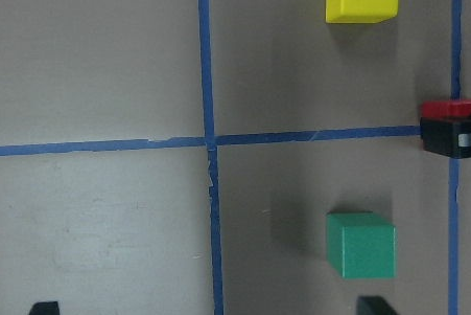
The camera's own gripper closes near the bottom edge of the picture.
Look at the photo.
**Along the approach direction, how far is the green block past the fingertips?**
275 mm

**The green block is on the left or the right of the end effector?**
Right

